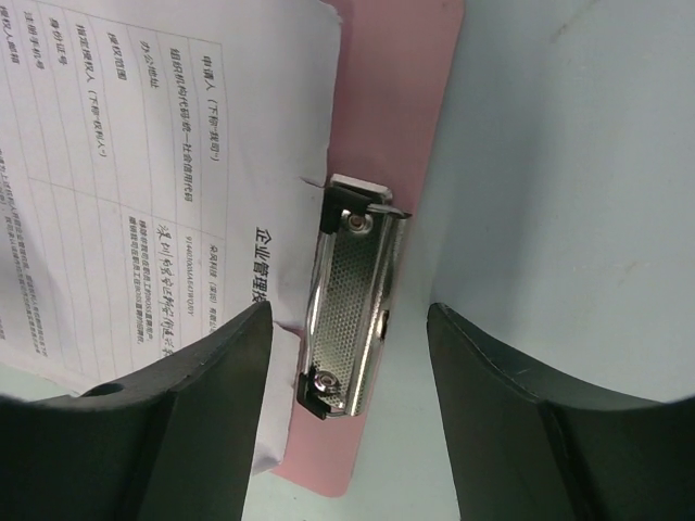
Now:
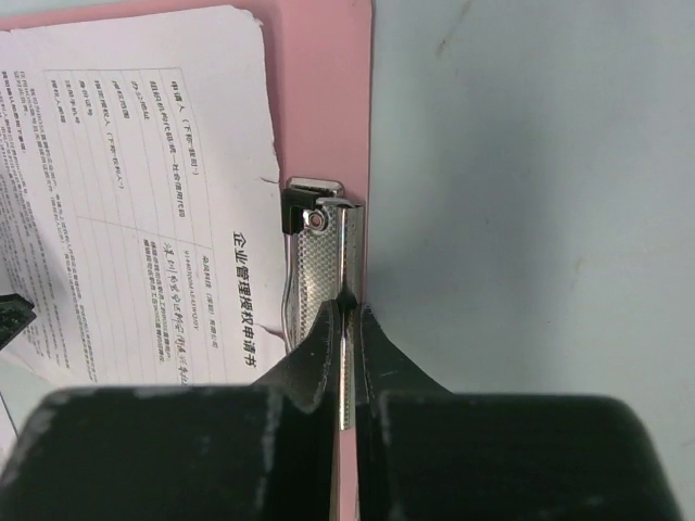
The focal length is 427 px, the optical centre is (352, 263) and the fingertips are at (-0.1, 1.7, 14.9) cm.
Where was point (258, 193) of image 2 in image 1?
[296, 194]
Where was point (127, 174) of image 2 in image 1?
[114, 142]
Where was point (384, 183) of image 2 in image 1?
[439, 193]
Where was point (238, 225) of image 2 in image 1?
[264, 221]
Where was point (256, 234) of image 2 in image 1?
[286, 234]
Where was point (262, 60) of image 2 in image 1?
[335, 62]
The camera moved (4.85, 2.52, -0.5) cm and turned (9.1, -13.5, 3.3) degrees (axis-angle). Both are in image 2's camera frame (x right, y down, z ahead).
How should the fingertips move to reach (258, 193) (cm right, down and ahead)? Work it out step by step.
In image 1: (296, 194)
Lens distortion: small
Without the rotation = (296, 194) rotated by (-9.1, 13.5, -3.3) degrees = (395, 263)
Parallax in x = 395 - 258 = 137 px
Pixels from centre = 395 - 352 = 43 px
Depth = (focal length * move right - pixels from centre * move ahead) / parallax = (427 * 4.85 - 43 * (-0.5)) / 137 = (2070.95 - (-21.5)) / 137 = 2092.45 / 137 = 15.3 cm
Right of the camera = (x - centre x) * depth / focal length = (258 - 352) * 15.3 / 427 = -3.4 cm
Down from the camera = (y - centre y) * depth / focal length = (193 - 263) * 15.3 / 427 = -2.5 cm
Offset = (right, down, depth) - fingertips = (-3.4, -2.5, 15.3) - (-0.1, 1.7, 14.9) = (-3.3, -4.2, 0.4) cm
Would the fingertips close on that exact spot? no
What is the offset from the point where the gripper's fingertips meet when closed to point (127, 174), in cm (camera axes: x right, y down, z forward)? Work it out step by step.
In image 1: (114, 142)
Lens distortion: small
Without the rotation = (114, 142) rotated by (-9.1, 13.5, -3.3) degrees = (233, 230)
Parallax in x = 233 - 127 = 106 px
Pixels from centre = 233 - 352 = -119 px
Depth = (focal length * move right - pixels from centre * move ahead) / parallax = (427 * 4.85 - (-119) * (-0.5)) / 106 = (2070.95 - 59.5) / 106 = 2011.45 / 106 = 19.0 cm
Right of the camera = (x - centre x) * depth / focal length = (127 - 352) * 19.0 / 427 = -10.0 cm
Down from the camera = (y - centre y) * depth / focal length = (174 - 263) * 19.0 / 427 = -4.0 cm
Offset = (right, down, depth) - fingertips = (-10.0, -4.0, 19.0) - (-0.1, 1.7, 14.9) = (-9.9, -5.7, 4.1) cm
Would the fingertips close on that exact spot? no
